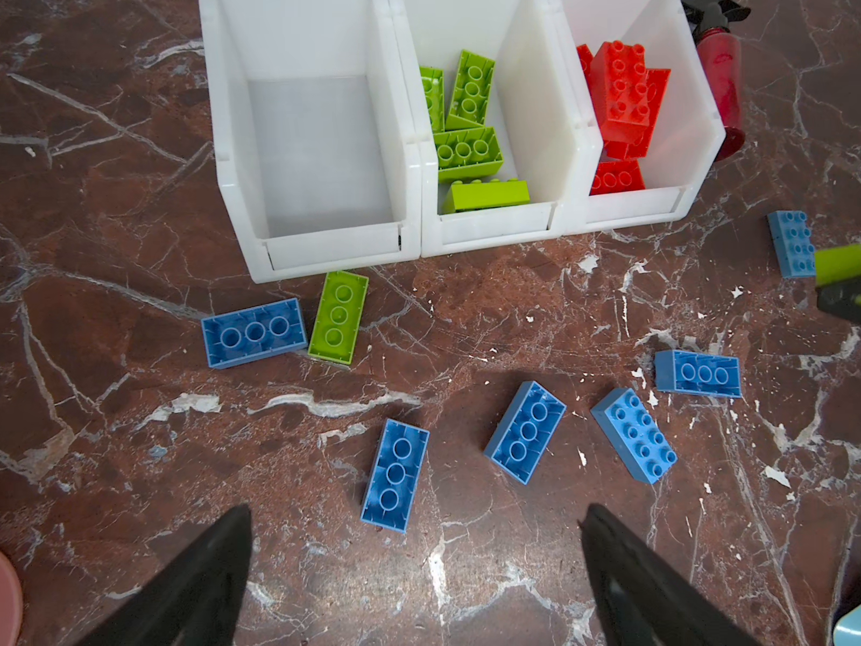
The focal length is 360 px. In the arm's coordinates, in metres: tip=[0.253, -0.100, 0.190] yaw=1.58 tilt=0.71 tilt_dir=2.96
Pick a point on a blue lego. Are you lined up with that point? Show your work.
Blue lego: pixel (402, 445)
Where the gripper would land if lowered straight down: (374, 456)
Error right in the picture ≈ 0.019 m
Error up in the picture ≈ 0.007 m
Picture right, in the arm's axes = (cos(yaw), sin(yaw)) = (cos(1.58), sin(1.58)) = (-0.009, 1.000)
Picture up, in the arm's axes = (-sin(yaw), cos(yaw)) = (-1.000, -0.009)
Move = error right * picture right + error up * picture up = 0.019 * (-0.009, 1.000) + 0.007 * (-1.000, -0.009) = (-0.007, 0.019) m
Target = tip + move = (0.253, -0.100) + (-0.007, 0.019) = (0.246, -0.081) m
Length of the move = sqrt((-0.007)^2 + 0.019^2) = 0.02025 m
Lined up (within 0.02 m)? 0.02025 >= 0.02, so no
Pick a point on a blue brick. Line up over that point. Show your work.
Blue brick: pixel (534, 413)
Where the gripper would land if lowered straight down: (374, 456)
Error right in the picture ≈ 0.122 m
Error up in the picture ≈ 0.027 m
Picture right, in the arm's axes = (cos(yaw), sin(yaw)) = (cos(1.58), sin(1.58)) = (-0.009, 1.000)
Picture up, in the arm's axes = (-sin(yaw), cos(yaw)) = (-1.000, -0.009)
Move = error right * picture right + error up * picture up = 0.122 * (-0.009, 1.000) + 0.027 * (-1.000, -0.009) = (-0.028, 0.122) m
Target = tip + move = (0.253, -0.100) + (-0.028, 0.122) = (0.225, 0.022) m
Length of the move = sqrt((-0.028)^2 + 0.122^2) = 0.125 m
Lined up before the move (within 0.02 m)? 0.125 >= 0.02, so no
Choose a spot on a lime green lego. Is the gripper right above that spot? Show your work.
Lime green lego: pixel (333, 339)
Where the gripper would land if lowered straight down: (374, 456)
Error right in the picture ≈ -0.031 m
Error up in the picture ≈ 0.077 m
Picture right, in the arm's axes = (cos(yaw), sin(yaw)) = (cos(1.58), sin(1.58)) = (-0.009, 1.000)
Picture up, in the arm's axes = (-sin(yaw), cos(yaw)) = (-1.000, -0.009)
Move = error right * picture right + error up * picture up = -0.031 * (-0.009, 1.000) + 0.077 * (-1.000, -0.009) = (-0.077, -0.032) m
Target = tip + move = (0.253, -0.100) + (-0.077, -0.032) = (0.176, -0.132) m
Length of the move = sqrt((-0.077)^2 + (-0.032)^2) = 0.083 m
Lined up (within 0.02 m)? 0.083 >= 0.02, so no
